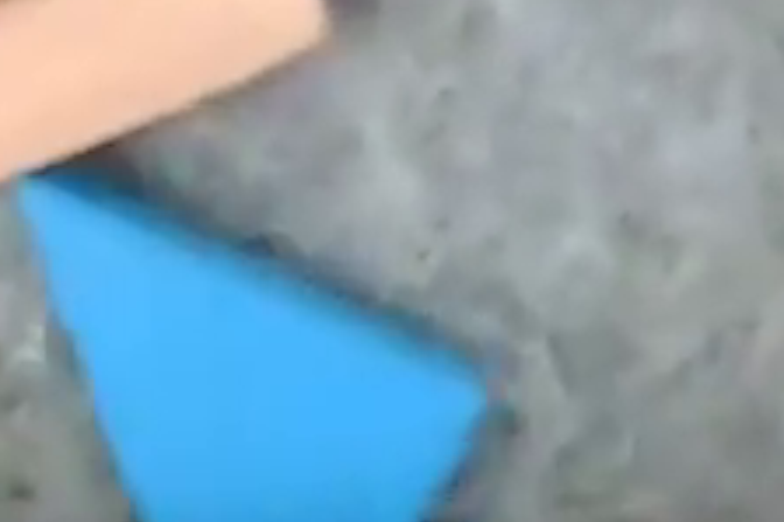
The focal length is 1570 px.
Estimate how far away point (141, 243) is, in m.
0.10
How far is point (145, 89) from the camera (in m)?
0.10
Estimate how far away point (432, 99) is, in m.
0.11
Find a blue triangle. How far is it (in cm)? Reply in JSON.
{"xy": [288, 432], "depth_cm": 10.5}
